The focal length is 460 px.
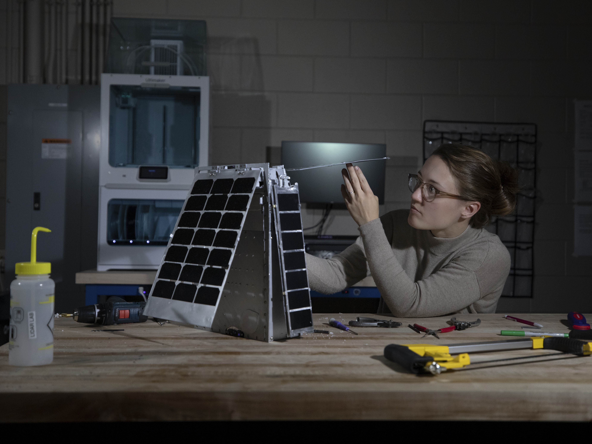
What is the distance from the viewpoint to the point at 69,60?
8.96 feet

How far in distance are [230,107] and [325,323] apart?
2009 mm

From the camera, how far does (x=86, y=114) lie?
2.50m

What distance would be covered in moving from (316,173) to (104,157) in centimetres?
112

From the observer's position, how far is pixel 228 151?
2796mm

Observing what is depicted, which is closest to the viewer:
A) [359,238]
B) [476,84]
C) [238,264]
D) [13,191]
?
[238,264]

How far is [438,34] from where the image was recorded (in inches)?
113

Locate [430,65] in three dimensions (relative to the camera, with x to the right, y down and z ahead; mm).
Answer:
(837, -972, 2860)

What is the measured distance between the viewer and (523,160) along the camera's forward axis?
2.85m

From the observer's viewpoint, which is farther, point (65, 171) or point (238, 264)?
point (65, 171)

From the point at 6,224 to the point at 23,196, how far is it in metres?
0.18

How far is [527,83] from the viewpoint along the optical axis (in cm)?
288

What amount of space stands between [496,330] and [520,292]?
210 centimetres

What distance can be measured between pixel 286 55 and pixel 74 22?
1.28 metres

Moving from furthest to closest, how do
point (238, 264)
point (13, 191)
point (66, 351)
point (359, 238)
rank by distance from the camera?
point (13, 191) → point (359, 238) → point (238, 264) → point (66, 351)

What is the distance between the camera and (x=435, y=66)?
2860 mm

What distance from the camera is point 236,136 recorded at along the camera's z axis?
2795 mm

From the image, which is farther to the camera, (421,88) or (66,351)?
(421,88)

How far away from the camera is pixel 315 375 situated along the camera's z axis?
26.5 inches

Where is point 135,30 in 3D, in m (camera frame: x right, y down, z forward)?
(-0.91, -1.09, 2.62)

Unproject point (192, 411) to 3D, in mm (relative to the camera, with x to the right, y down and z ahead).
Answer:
(-135, 246, 596)

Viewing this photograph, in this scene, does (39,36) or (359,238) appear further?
(39,36)

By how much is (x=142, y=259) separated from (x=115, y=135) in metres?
0.64
